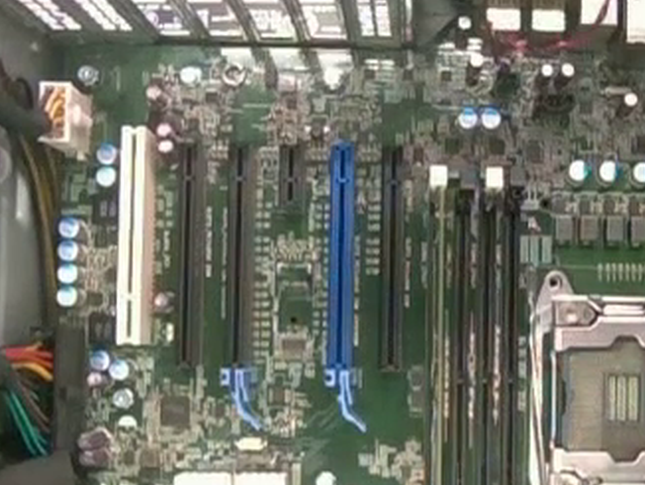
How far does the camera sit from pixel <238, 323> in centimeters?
32.9 cm.

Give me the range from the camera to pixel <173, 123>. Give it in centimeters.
34.3 cm.

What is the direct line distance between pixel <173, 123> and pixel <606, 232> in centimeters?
18.6 cm.

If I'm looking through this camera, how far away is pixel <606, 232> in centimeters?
31.2 cm.

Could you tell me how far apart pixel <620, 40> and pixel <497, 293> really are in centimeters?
11.3 cm.

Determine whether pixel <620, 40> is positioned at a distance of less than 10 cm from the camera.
No.

